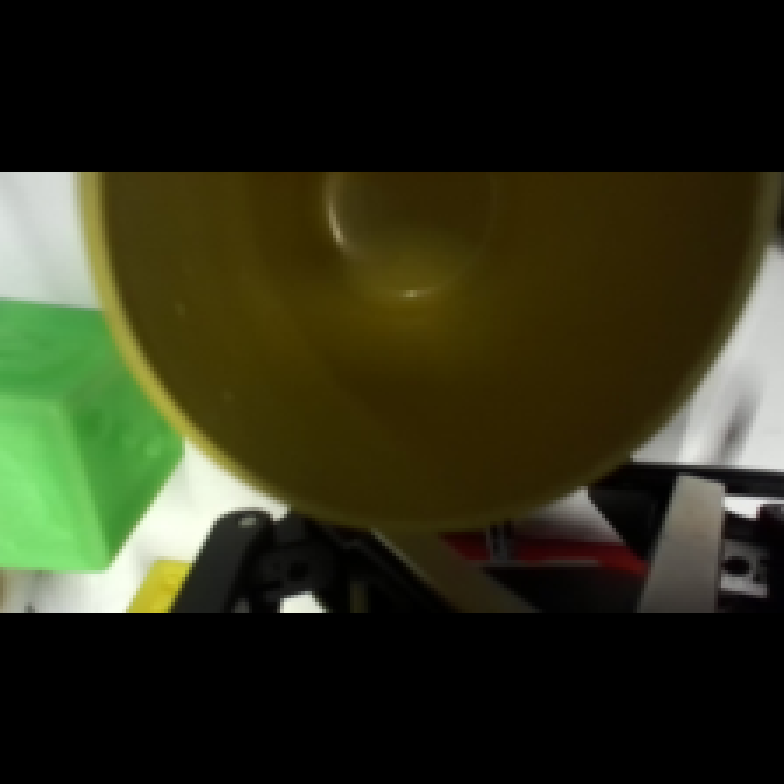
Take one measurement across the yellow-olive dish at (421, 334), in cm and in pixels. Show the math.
Physical size ≈ 7.9 cm
Edges: (127, 350), (715, 350)
Apparent size = 715 - 127 = 588 px
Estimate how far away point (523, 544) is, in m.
0.179
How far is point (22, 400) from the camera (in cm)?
9.4
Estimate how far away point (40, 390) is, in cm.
9.7
